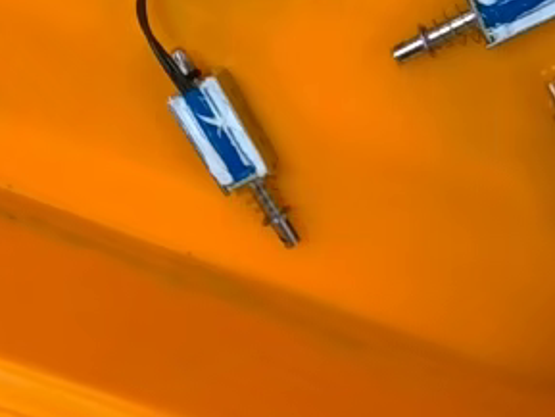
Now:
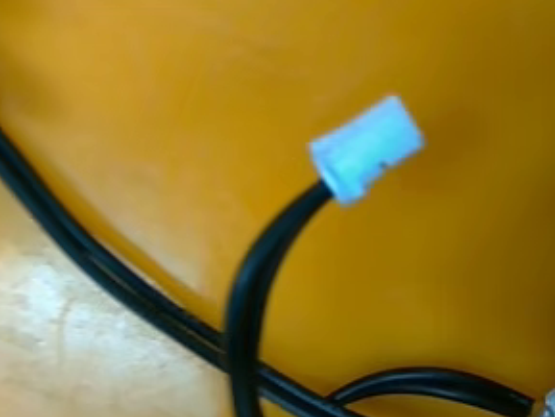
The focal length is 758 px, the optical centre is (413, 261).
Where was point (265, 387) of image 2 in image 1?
out of view
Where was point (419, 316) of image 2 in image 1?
out of view
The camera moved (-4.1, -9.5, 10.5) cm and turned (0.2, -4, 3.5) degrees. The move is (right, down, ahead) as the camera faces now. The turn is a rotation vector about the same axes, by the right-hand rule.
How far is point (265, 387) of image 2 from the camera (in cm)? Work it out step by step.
In image 1: out of view, so can't triangulate
Depth by eye ≈ 8.6 cm
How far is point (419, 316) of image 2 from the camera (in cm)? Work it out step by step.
In image 1: out of view, so can't triangulate
Depth by eye ≈ 8.5 cm
